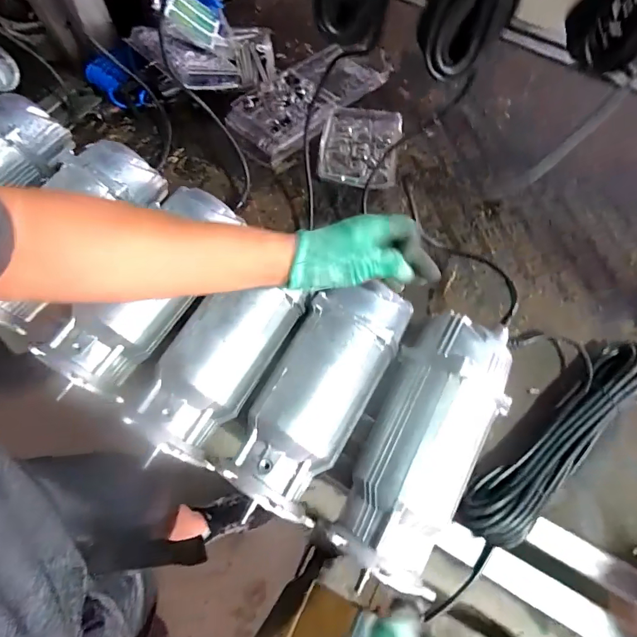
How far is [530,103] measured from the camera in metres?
0.851

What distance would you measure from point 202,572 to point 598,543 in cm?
109.1

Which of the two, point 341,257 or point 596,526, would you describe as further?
point 596,526

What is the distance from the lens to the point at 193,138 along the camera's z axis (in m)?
0.820

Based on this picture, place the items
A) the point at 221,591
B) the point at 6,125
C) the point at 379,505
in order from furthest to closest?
the point at 221,591
the point at 6,125
the point at 379,505

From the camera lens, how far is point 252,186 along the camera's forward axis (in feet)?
2.443

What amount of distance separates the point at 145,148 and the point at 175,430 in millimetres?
578

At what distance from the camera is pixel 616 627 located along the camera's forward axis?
52.0cm

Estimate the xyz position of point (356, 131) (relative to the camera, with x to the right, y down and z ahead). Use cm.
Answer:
(7.4, -36.5, 76.7)

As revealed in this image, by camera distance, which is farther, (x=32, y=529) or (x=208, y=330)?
(x=208, y=330)

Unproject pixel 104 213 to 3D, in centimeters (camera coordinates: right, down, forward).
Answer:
(-19.0, -9.7, 37.6)

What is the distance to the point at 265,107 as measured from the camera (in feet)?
2.514

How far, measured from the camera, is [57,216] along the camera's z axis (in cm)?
36.3

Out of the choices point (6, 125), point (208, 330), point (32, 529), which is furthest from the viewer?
point (6, 125)

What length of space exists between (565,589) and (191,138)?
944 millimetres

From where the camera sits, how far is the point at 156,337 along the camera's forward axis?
570 mm

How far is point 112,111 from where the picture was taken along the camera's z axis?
0.785 m

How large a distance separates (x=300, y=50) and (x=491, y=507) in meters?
0.948

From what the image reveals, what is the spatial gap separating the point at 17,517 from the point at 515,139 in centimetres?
99.9

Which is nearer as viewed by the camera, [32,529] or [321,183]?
[32,529]

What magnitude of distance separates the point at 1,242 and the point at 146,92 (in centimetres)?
56.1

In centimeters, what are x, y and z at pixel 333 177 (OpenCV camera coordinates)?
(2.9, -26.1, 72.9)

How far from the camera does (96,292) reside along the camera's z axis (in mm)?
402
